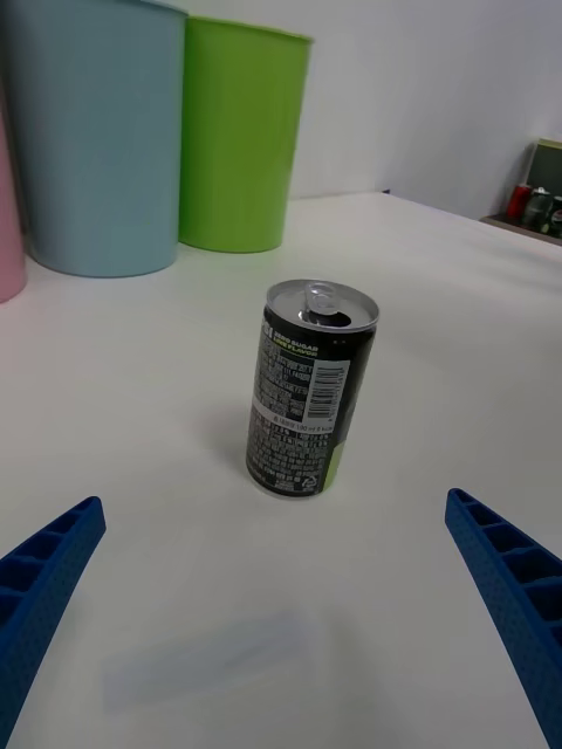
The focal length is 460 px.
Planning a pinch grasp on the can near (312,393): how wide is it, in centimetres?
4.9 cm
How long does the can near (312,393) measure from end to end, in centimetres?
11.1 cm
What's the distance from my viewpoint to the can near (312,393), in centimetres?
20.5 cm
